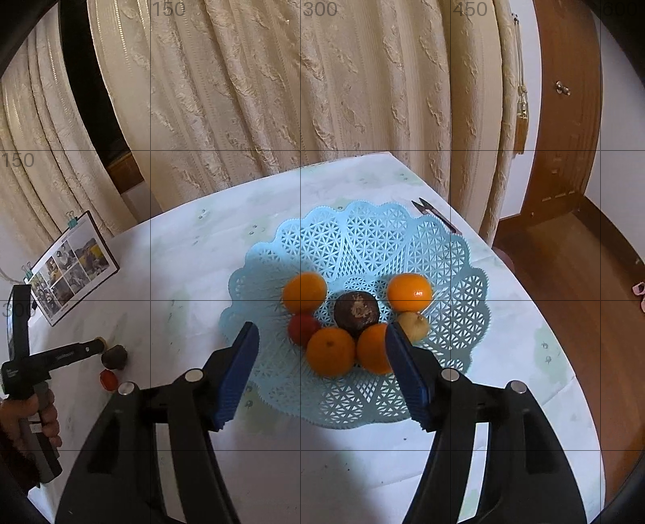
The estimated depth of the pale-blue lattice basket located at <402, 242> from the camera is 9.6 inches.
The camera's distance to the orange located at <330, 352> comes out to 6.8 inches.
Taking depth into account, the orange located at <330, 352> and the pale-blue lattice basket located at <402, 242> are 5.4 inches apart.
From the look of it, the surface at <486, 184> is 27.5 inches from the camera.
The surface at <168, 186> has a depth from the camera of 23.5 inches.
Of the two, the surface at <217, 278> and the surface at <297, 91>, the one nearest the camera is the surface at <217, 278>.
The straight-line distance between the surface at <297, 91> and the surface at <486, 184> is 27.0 inches.
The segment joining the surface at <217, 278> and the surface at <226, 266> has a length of 0.9 inches.
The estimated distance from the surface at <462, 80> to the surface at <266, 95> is 23.0 inches.
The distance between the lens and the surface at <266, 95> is 21.6 inches.
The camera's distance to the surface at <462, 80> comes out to 19.5 inches.
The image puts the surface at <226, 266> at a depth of 12.4 inches.
